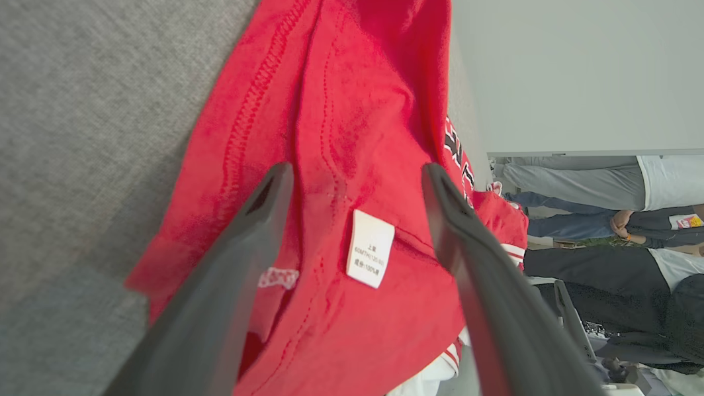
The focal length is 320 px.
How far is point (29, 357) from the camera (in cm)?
6.8
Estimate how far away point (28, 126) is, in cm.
6.2
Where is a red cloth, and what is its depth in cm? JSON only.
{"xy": [329, 100], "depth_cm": 13.1}
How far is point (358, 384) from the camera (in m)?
0.162
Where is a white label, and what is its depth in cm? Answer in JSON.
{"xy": [373, 231], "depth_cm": 14.8}
